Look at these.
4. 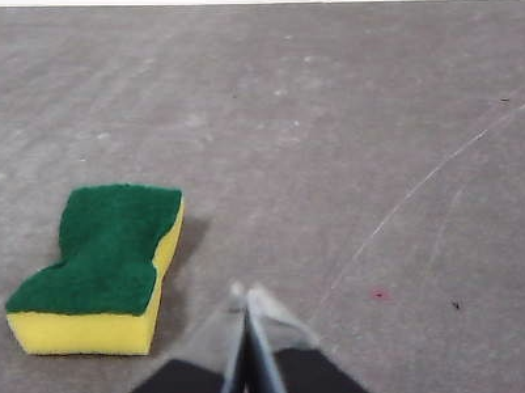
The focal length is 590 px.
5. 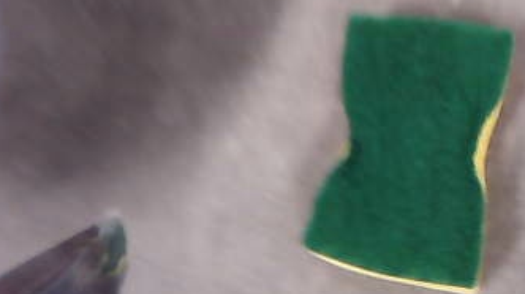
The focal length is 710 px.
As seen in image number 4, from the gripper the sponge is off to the left.
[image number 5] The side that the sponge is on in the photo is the right.
